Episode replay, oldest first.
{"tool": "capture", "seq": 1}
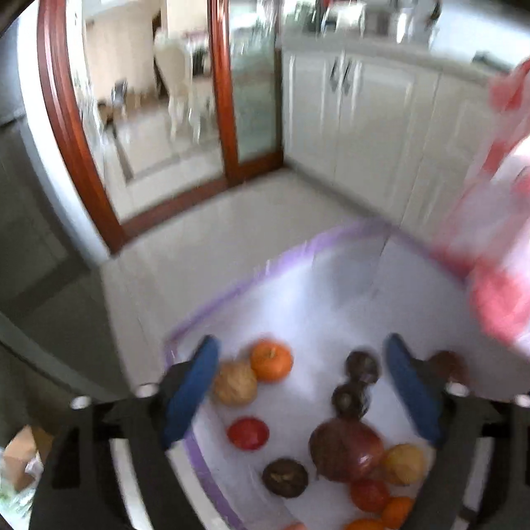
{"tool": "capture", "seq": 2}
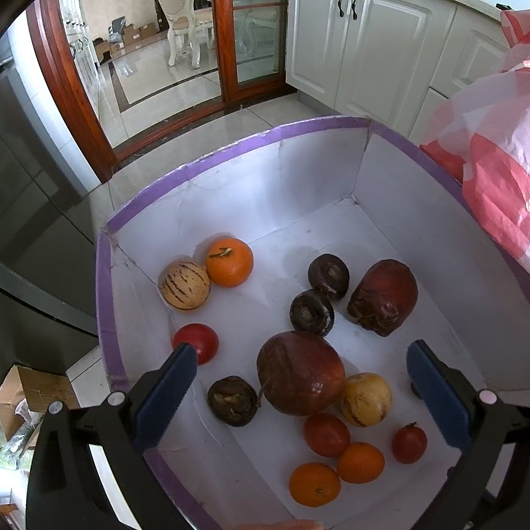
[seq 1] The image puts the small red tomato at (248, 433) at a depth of 188 millimeters.
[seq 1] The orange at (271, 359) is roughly 42 millimeters across.
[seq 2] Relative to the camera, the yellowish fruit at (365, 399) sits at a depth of 164 millimeters.
